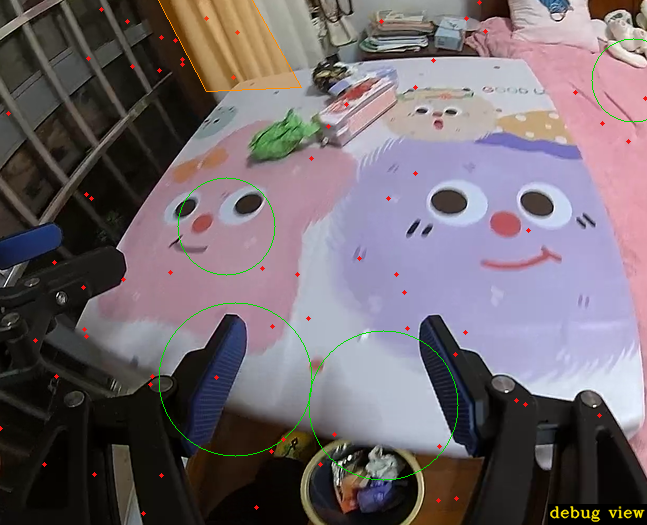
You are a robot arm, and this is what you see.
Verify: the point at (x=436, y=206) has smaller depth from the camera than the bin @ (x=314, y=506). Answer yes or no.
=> yes
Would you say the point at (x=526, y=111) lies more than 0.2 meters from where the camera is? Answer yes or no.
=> yes
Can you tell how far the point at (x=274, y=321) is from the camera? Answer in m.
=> It's about 0.300 meters away.
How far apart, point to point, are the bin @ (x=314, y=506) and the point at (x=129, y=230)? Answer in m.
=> About 0.627 meters, straight-line.
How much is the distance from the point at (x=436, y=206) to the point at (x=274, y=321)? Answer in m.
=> They're about 0.203 meters apart.
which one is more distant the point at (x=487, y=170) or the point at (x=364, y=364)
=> The point at (x=487, y=170), I'd say.
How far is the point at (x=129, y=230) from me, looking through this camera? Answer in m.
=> About 0.458 meters from the camera.
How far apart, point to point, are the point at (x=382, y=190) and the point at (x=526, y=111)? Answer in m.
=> I'd say 0.274 meters.
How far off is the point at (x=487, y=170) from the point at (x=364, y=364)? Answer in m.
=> Approximately 0.259 meters.
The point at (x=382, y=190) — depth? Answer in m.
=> About 0.358 meters from the camera.
